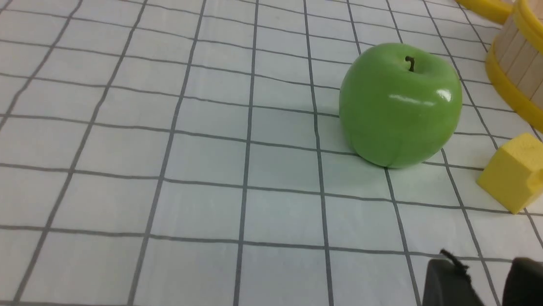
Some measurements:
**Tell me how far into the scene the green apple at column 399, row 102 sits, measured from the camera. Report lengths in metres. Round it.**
0.25 metres

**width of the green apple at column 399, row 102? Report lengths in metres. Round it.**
0.08 metres

